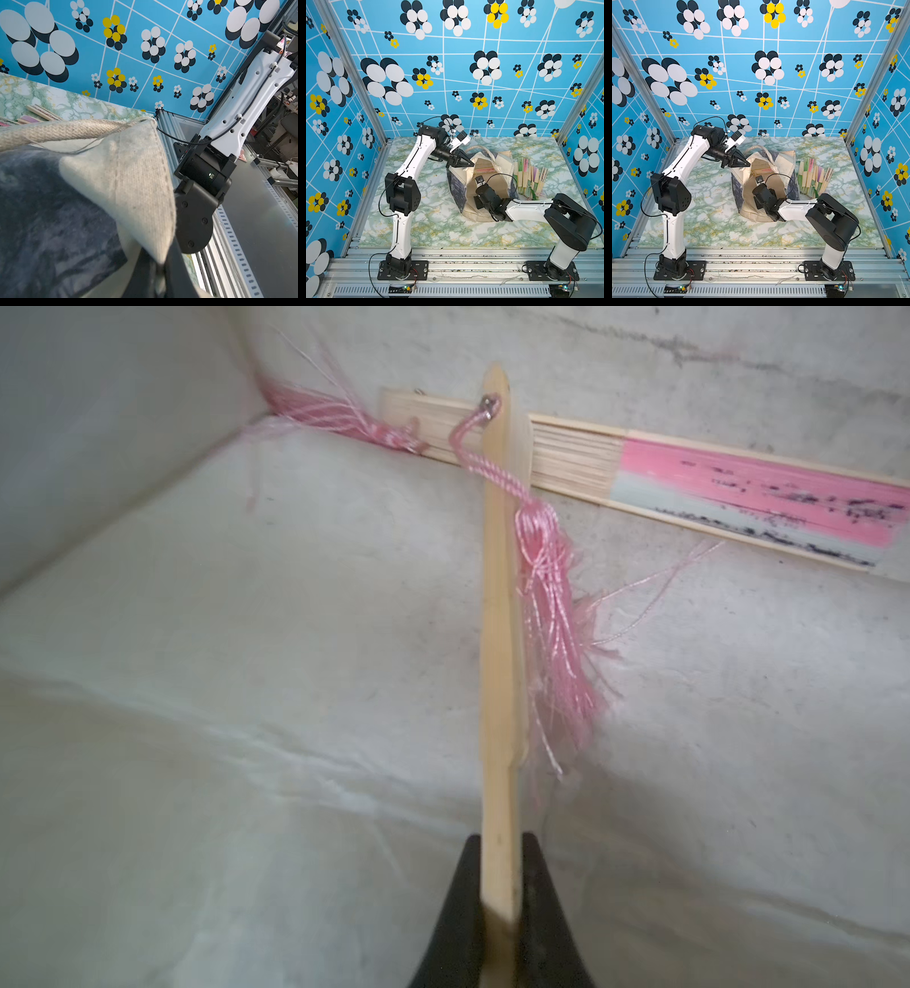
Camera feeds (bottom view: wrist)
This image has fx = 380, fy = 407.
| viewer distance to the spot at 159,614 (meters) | 0.15 |
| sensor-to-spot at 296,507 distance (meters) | 0.17 |
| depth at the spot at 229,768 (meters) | 0.12 |
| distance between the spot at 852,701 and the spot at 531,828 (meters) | 0.12 |
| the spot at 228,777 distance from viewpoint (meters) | 0.12 |
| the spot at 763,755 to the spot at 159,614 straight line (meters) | 0.22 |
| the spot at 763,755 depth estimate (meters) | 0.12 |
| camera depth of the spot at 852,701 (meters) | 0.13 |
